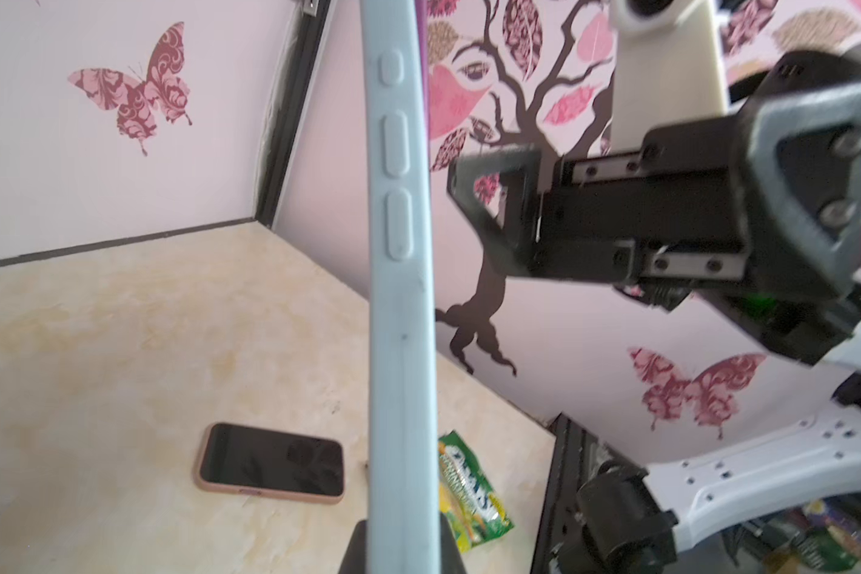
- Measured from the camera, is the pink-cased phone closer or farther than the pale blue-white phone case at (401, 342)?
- Farther.
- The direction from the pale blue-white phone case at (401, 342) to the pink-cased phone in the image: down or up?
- Down.
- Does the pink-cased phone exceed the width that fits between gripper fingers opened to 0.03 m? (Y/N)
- Y.
